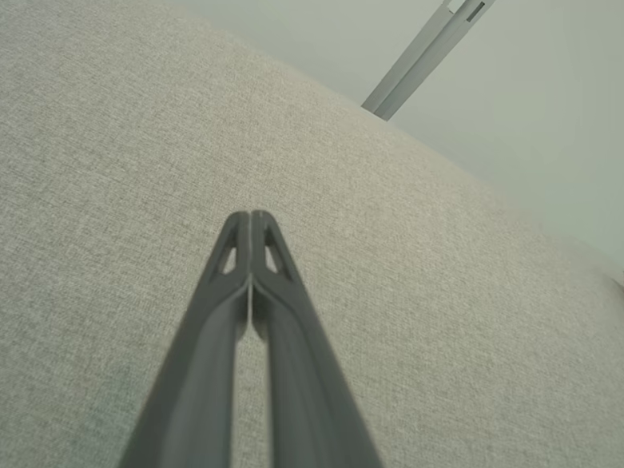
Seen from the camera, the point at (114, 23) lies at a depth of twenty-seven centimetres.
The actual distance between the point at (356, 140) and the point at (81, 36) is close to twenty-four centimetres.
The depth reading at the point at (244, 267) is eight centimetres.
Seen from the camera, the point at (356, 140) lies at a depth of thirty-six centimetres.
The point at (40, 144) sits seventeen centimetres from the camera.
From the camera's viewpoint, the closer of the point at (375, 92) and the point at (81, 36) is the point at (81, 36).
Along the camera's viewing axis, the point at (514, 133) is eighty-four centimetres out.
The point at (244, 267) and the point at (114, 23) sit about twenty-nine centimetres from each other.
